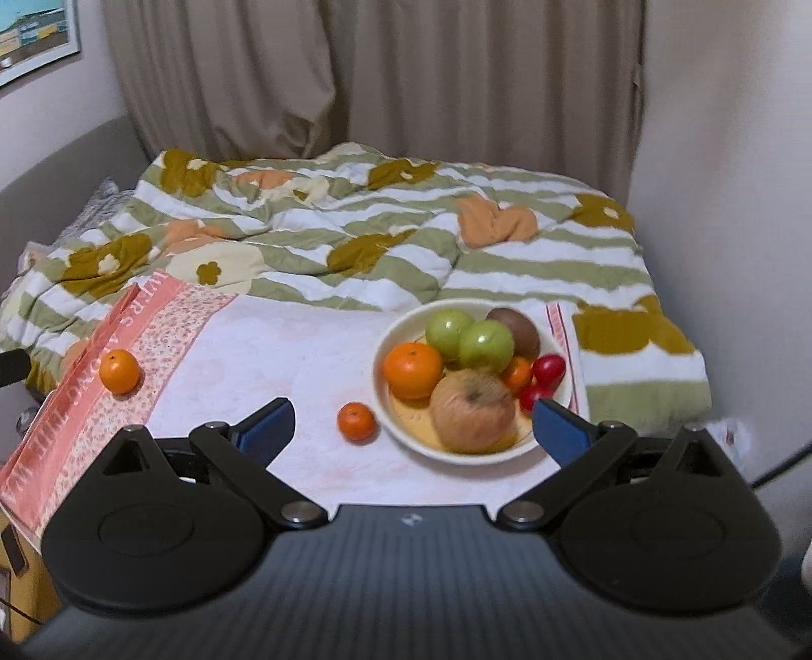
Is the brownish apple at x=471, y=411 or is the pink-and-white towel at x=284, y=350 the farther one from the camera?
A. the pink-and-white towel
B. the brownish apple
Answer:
A. the pink-and-white towel
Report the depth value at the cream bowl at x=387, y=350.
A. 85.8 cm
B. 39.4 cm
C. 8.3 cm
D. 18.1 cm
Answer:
B. 39.4 cm
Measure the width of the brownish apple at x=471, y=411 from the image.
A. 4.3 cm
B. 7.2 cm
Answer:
B. 7.2 cm
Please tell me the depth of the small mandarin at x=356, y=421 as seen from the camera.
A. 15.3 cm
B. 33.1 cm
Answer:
B. 33.1 cm
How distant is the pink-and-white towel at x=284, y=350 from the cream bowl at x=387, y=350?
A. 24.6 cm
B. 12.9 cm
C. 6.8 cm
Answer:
B. 12.9 cm
